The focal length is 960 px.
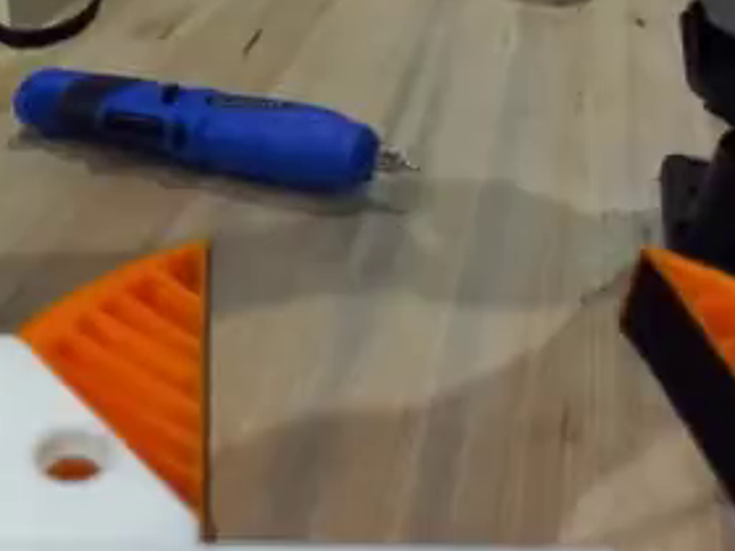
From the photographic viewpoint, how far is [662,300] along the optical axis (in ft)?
0.601

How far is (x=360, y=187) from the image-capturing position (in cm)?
54.2

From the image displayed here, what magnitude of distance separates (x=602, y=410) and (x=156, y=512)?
33.1cm

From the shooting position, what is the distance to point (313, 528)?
1.150 ft

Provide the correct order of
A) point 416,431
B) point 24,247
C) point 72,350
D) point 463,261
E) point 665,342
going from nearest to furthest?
1. point 72,350
2. point 665,342
3. point 416,431
4. point 24,247
5. point 463,261

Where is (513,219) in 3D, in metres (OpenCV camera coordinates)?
(0.077, -0.031, 0.541)

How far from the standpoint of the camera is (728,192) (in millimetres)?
495

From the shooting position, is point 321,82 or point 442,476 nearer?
point 442,476

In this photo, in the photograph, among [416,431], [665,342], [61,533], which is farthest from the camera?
[416,431]

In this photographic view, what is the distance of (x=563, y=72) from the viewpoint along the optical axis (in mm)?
712

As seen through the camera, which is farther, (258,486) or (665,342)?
(258,486)

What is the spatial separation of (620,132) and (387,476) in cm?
35.3

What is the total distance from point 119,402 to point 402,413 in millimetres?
261

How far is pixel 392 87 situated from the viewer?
25.69 inches

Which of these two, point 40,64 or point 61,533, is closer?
point 61,533

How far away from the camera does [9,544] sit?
0.370ft

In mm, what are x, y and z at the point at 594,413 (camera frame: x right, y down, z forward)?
(92, 56, 428)

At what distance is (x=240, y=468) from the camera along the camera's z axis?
36.5 cm

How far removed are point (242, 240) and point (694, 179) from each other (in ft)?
0.861

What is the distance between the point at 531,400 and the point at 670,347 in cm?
24.8

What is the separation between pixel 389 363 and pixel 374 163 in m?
0.133

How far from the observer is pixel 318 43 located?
69.6cm

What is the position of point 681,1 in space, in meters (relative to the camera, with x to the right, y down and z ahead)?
(0.264, -0.237, 0.867)
